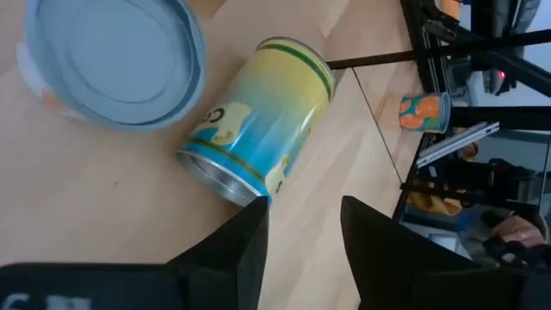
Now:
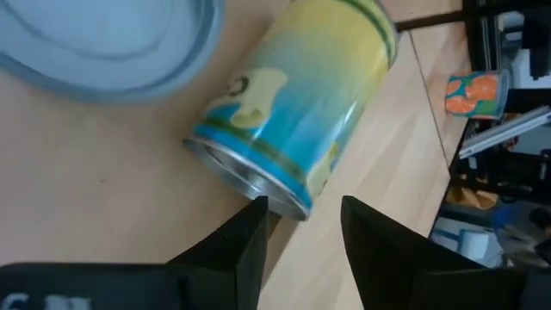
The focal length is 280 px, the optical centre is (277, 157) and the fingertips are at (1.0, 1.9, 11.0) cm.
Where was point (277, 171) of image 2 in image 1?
[245, 175]
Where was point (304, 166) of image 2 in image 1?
[264, 171]
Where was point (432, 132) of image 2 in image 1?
[379, 145]
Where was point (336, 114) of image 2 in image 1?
[286, 134]
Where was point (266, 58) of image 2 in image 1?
[236, 95]
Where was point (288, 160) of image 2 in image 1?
[253, 167]
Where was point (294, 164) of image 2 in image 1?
[257, 170]
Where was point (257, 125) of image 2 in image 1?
[230, 142]
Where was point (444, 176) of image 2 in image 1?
[395, 182]
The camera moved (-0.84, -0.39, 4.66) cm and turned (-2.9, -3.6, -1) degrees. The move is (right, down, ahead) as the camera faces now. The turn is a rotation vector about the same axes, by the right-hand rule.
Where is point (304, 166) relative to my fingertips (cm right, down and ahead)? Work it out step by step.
In image 1: (264, 171)
Lens distortion: small
With the camera's turn undone = (264, 171) rotated by (2.9, 3.6, 1) degrees = (281, 157)
Disparity in x = 281 - 304 = -23 px
Pixels from centre = 281 - 277 = 4 px
Depth = (focal length * move right - pixels from centre * move ahead) / disparity = (280 * (-0.84) - 4 * 4.66) / (-23) = (-235.2 - 18.64) / (-23) = -253.84 / (-23) = 11.0 cm
Right of the camera = (x - centre x) * depth / focal length = (304 - 277) * 11.0 / 280 = 1.1 cm
Down from the camera = (y - centre y) * depth / focal length = (166 - 157) * 11.0 / 280 = 0.4 cm
Offset = (right, down, depth) - fingertips = (1.1, 0.4, 11.0) - (1.0, 1.9, 11.0) = (0.1, -1.5, 0.0) cm
Between the fingers? maybe
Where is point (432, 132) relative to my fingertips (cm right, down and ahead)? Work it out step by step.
In image 1: (379, 145)
Lens distortion: small
With the camera's turn undone = (379, 145) rotated by (2.9, 3.6, 1) degrees = (400, 132)
Disparity in x = 400 - 432 = -32 px
Pixels from centre = 400 - 277 = 123 px
Depth = (focal length * move right - pixels from centre * move ahead) / disparity = (280 * (-0.84) - 123 * 4.66) / (-32) = (-235.2 - 573.18) / (-32) = -808.38 / (-32) = 25.3 cm
Right of the camera ≈ 14.2 cm
Down from the camera ≈ -2.3 cm
Offset = (right, down, depth) - fingertips = (14.2, -2.3, 25.3) - (1.0, 1.9, 11.0) = (13.2, -4.2, 14.3) cm
Between the fingers? no
